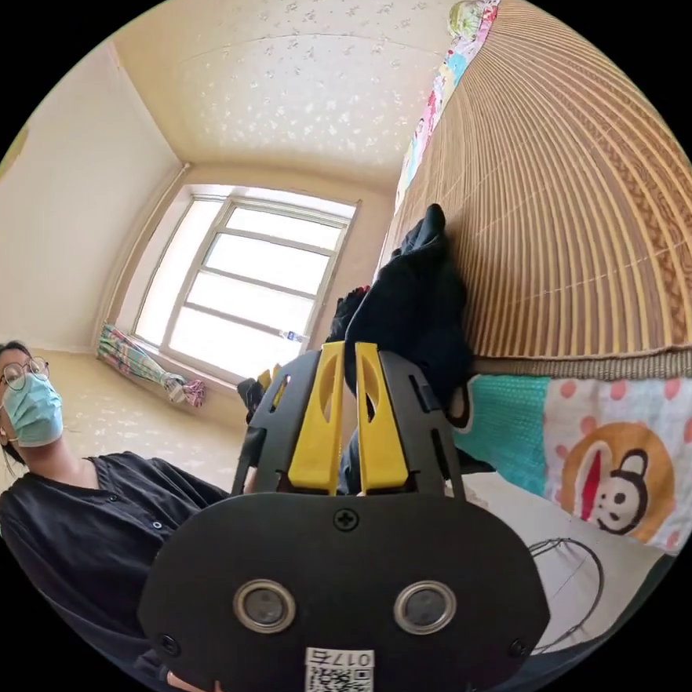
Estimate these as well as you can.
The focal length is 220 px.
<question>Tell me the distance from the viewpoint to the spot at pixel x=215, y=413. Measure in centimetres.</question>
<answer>160.2 centimetres.</answer>
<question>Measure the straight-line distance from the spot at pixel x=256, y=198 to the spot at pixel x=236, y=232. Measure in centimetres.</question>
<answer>40.6 centimetres.</answer>
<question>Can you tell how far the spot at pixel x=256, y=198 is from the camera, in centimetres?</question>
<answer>181.9 centimetres.</answer>
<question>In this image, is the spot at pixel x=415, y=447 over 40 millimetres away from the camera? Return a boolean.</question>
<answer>True</answer>
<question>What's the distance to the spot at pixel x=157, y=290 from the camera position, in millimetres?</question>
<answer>1839 millimetres.</answer>
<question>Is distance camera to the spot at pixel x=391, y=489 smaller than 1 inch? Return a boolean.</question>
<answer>False</answer>
